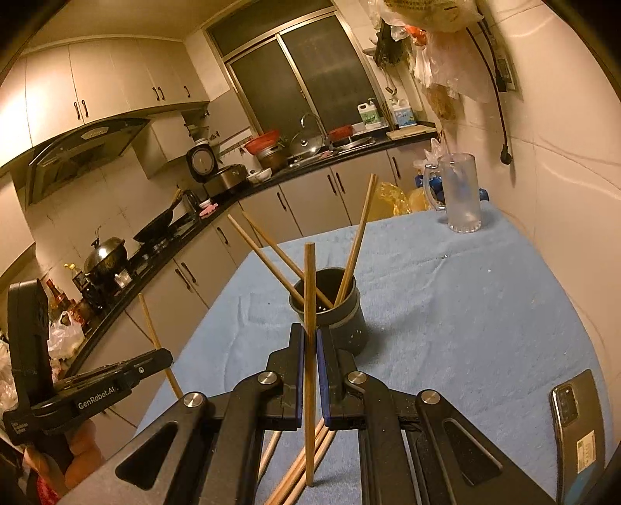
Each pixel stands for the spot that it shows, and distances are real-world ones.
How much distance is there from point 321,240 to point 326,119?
5.345 feet

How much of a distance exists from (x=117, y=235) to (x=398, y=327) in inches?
65.88

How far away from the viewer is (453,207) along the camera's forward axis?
0.404 m

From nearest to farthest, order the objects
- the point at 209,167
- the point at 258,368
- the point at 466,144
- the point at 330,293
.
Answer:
the point at 330,293
the point at 258,368
the point at 466,144
the point at 209,167

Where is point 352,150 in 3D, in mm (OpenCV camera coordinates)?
(289, -730, 1327)

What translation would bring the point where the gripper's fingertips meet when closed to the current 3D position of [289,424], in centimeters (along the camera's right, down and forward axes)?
(-0.7, 1.5, -6.3)

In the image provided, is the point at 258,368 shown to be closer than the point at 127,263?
Yes

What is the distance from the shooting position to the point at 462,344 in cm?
23.9

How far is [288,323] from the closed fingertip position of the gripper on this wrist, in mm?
280

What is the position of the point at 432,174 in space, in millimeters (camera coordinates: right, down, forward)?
(515, -385, 824)

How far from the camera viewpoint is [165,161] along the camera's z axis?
1.352 m

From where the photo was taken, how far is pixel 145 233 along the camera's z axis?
120.2 centimetres

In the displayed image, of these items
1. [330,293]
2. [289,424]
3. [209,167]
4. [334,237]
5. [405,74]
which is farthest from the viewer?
[209,167]

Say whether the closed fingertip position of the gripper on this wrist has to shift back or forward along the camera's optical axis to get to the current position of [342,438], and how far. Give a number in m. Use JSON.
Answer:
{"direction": "forward", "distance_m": 0.080}

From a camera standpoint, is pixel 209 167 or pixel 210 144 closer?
pixel 209 167

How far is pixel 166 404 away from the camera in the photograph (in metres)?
0.321

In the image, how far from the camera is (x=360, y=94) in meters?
1.533

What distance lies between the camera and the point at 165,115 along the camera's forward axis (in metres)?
1.294

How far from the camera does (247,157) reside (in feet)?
6.460

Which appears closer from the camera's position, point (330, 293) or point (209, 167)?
point (330, 293)

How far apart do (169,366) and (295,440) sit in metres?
0.163

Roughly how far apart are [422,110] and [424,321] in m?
1.473

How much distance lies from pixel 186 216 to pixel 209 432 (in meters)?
2.017

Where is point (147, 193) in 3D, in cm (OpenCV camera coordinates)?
(-120.5, -57.1, 145.6)

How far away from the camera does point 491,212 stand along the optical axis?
0.418 m

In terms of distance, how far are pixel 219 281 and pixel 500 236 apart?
137.5 cm

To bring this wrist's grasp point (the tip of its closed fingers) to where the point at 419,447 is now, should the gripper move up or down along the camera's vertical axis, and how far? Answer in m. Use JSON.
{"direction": "down", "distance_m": 0.018}
